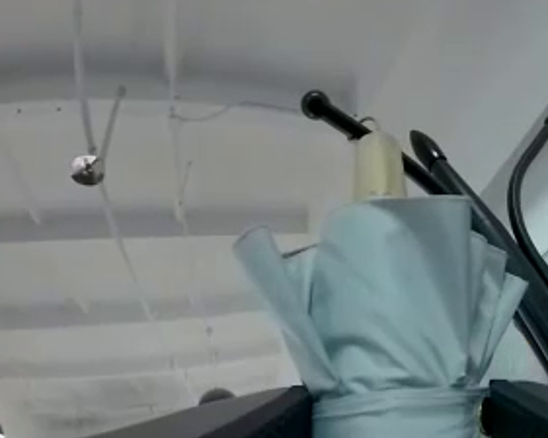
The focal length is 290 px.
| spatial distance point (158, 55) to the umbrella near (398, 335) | 2.35 metres |
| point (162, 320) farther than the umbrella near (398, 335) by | 4.00 metres |
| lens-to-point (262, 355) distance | 5.19 metres |
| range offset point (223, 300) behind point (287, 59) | 2.05 metres |
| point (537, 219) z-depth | 2.21 metres |
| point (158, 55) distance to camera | 1.97 metres |
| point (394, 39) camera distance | 1.87 metres |
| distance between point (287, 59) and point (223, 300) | 3.09 metres |
